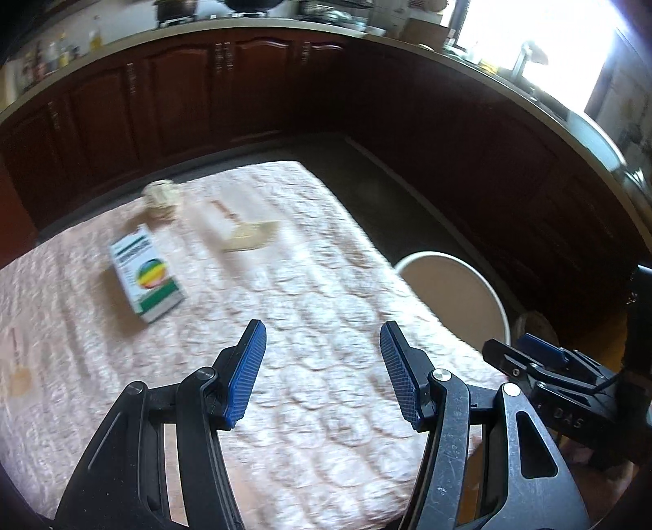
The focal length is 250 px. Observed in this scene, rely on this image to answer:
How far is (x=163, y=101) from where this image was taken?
2.525ft

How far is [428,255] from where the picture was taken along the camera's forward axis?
42.0 centimetres

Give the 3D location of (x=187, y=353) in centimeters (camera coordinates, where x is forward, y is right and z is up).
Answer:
(19.1, -11.9, -7.7)

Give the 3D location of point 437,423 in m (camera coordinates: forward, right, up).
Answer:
(0.054, 0.032, -0.043)

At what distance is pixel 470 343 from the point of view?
459 millimetres

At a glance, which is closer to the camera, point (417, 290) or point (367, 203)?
point (417, 290)

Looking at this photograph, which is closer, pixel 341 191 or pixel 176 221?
pixel 176 221

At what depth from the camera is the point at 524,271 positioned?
88.3cm

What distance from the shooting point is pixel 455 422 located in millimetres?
51

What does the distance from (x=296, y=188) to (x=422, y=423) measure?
0.326 meters

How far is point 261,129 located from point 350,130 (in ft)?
1.958

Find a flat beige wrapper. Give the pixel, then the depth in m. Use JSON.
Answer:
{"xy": [245, 232], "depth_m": 0.279}

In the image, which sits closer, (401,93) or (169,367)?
(169,367)

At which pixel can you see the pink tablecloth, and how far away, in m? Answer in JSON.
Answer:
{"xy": [285, 367], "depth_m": 0.201}

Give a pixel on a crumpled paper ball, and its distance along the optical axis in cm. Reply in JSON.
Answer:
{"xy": [161, 199], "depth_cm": 24.7}

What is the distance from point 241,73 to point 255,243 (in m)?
1.127

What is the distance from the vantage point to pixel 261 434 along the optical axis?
0.161 metres

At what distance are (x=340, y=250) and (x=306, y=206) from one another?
0.079 m

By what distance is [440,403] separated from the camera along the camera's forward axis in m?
0.062

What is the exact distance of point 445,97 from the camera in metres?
0.861
